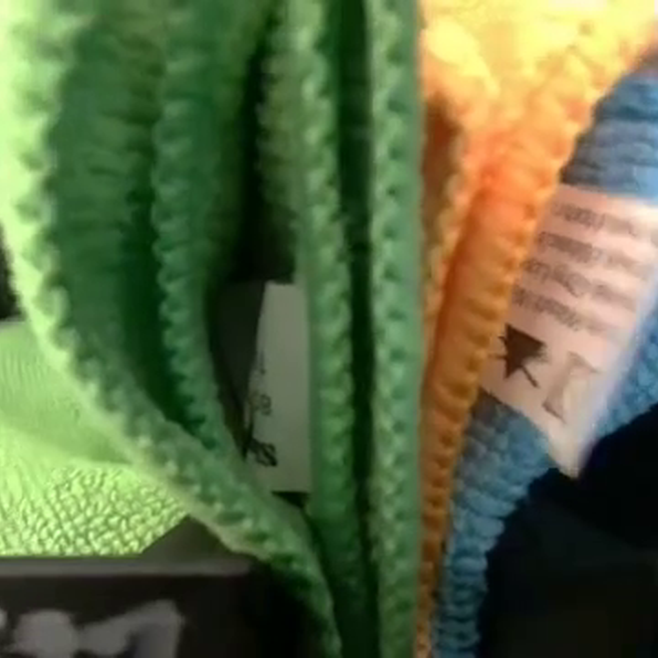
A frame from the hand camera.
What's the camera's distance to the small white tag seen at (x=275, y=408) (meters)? 0.076m
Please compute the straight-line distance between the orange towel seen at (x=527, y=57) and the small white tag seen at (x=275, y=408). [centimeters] 5.4cm
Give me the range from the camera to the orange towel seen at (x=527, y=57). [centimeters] 7.3cm
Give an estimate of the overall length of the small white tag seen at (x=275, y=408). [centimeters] 2.6cm
